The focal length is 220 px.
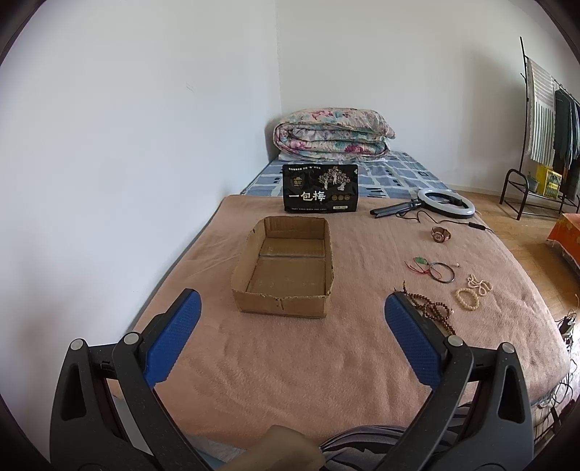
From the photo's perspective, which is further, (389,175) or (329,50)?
(329,50)

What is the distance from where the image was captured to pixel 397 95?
4.563 ft

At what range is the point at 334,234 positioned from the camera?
592 mm

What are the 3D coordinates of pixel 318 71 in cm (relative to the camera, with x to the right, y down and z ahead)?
(21.2, -121.0, 140.4)

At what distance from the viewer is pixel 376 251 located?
51.2cm

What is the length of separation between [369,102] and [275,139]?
0.86 metres

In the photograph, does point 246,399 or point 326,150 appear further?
point 326,150

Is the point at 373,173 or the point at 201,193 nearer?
the point at 201,193

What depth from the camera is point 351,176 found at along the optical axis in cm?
65.7

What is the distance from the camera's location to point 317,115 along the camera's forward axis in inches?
46.52

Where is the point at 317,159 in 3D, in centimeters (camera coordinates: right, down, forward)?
(15.4, -41.4, 129.7)

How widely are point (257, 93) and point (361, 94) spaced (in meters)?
0.89

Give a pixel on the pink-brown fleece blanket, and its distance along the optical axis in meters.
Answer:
(290, 362), 0.295 meters

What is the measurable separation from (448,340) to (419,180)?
3.759ft

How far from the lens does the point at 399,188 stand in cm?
88.9

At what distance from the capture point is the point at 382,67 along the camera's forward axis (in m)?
1.29

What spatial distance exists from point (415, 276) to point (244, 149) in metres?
0.85

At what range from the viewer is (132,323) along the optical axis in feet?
1.16

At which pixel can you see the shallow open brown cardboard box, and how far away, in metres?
(286,268), 0.475 metres
